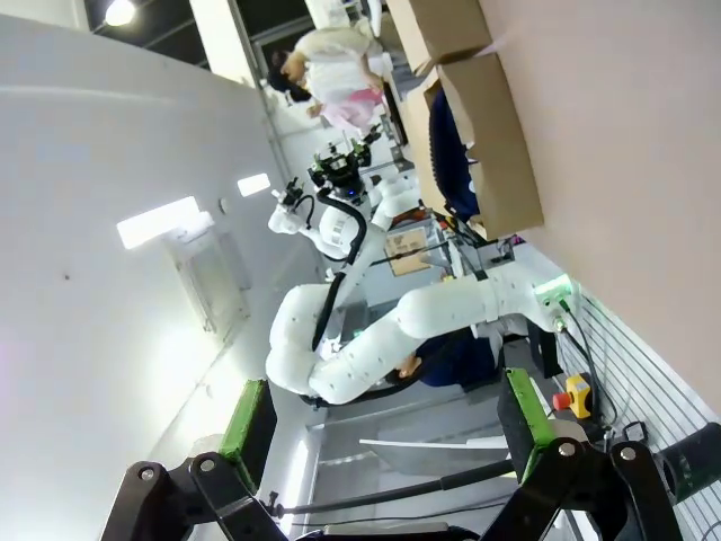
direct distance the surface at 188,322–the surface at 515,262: 2.24 m.
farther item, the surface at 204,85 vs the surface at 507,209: The surface at 204,85.
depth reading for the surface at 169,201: 2.68 m.
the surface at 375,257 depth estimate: 1.07 m.
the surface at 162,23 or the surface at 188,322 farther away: The surface at 162,23.
